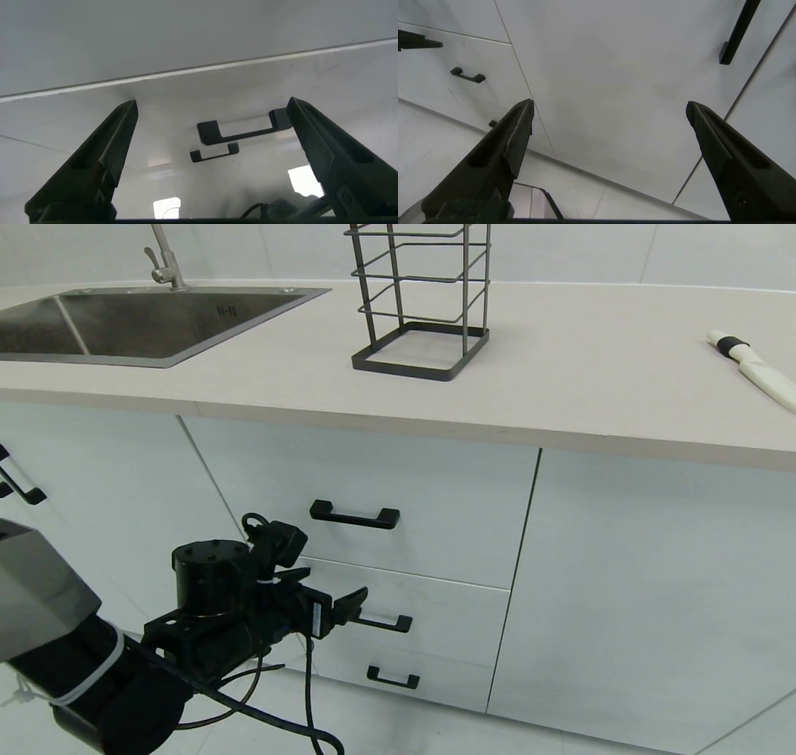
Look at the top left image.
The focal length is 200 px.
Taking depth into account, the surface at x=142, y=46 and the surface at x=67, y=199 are 75 millimeters apart.
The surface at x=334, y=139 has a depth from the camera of 93 millimeters.
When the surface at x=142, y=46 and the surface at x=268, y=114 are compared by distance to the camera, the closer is the surface at x=142, y=46.
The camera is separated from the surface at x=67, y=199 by 66 millimeters.
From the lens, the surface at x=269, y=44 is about 122 millimeters away.
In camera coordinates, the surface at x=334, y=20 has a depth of 114 millimeters.
